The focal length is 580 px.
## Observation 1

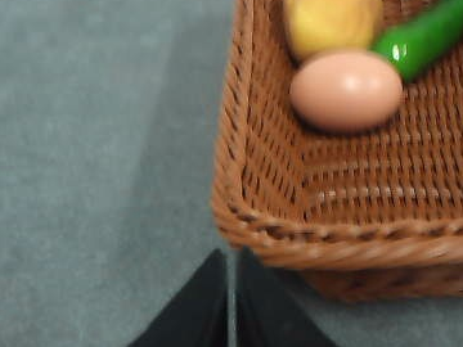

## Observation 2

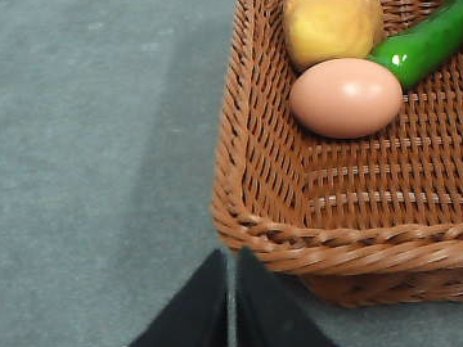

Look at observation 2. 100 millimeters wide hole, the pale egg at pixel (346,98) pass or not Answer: Yep.
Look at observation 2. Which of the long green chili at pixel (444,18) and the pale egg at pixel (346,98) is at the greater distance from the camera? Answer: That's the long green chili.
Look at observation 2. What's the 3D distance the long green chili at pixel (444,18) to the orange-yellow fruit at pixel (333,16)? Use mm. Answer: The distance is about 74 millimeters.
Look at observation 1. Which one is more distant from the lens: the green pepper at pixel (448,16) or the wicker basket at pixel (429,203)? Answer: The more distant is the green pepper.
